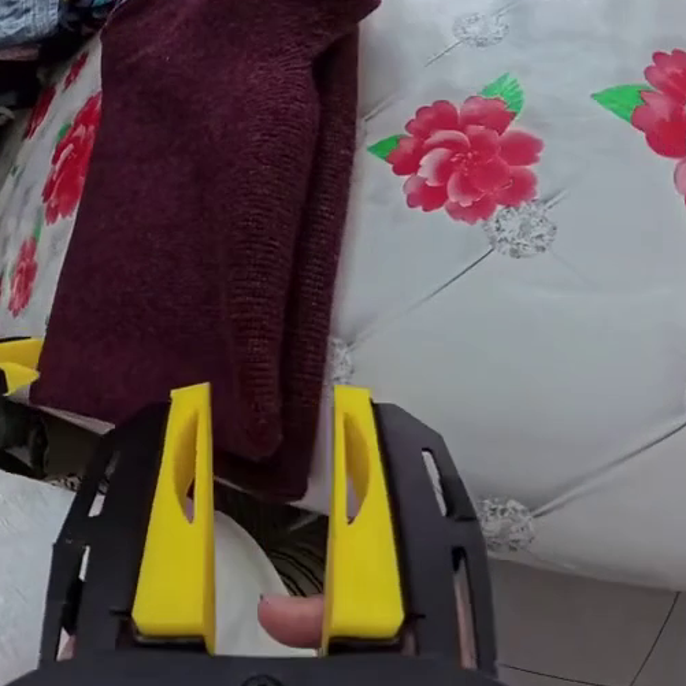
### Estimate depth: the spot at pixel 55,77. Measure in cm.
Approx. 65.7 centimetres

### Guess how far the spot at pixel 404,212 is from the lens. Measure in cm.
Approx. 24.0 centimetres

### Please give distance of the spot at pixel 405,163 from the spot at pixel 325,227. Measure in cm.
Approx. 7.0 centimetres

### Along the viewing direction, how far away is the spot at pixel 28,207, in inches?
Approx. 22.6 inches

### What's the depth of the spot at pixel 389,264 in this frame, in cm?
Approx. 23.9 centimetres

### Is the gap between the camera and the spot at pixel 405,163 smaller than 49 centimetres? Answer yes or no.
Yes

